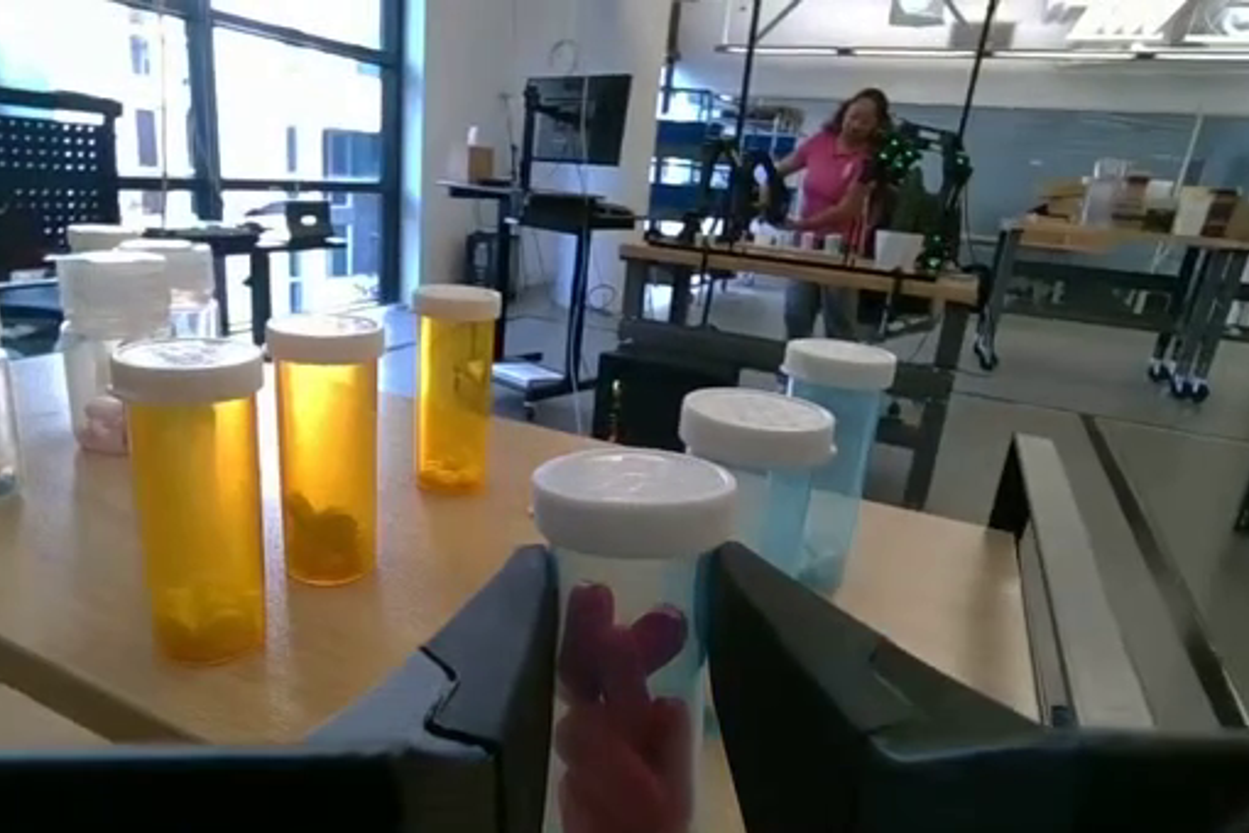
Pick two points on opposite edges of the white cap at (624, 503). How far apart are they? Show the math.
True size ≈ 2.4 cm
Opposite edges: (535, 503), (733, 503)
Size in the image = 733 - 535 = 198 px
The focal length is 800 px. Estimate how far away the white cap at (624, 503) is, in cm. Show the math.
Distance = focal length · true size / size in the image = 800 · 2.4 / 198 = 9.7 cm
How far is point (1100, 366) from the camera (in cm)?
503.6
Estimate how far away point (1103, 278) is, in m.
4.802
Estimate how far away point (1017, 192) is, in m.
4.838
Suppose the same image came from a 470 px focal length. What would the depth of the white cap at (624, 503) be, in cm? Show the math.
Distance = focal length · true size / size in the image = 470 · 2.4 / 198 = 5.7 cm
